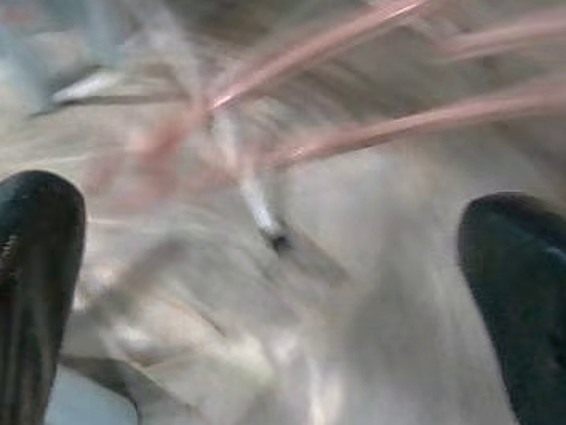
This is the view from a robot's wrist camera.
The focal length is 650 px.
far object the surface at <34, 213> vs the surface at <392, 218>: the surface at <392, 218>
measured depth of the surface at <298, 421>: 821 mm
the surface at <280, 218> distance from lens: 976 mm
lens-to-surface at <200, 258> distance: 965 mm
